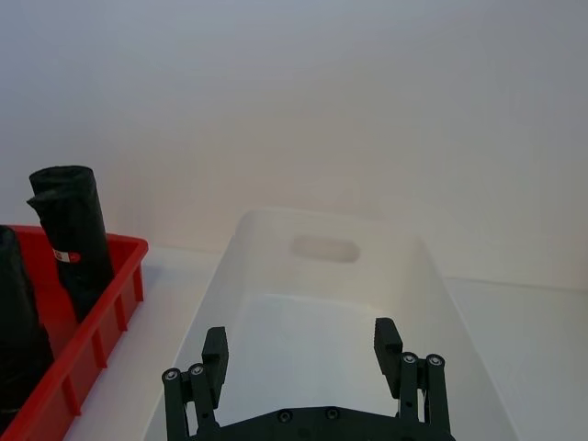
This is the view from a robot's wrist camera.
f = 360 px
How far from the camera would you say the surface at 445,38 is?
37.4 cm
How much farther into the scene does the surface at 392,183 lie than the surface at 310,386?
12.4 cm
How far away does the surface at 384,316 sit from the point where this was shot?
41.3 cm
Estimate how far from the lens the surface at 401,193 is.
46.2 cm
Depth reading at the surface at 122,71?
40.5 cm
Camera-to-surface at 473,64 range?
38.5 cm
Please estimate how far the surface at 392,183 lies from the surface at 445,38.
16.8 cm
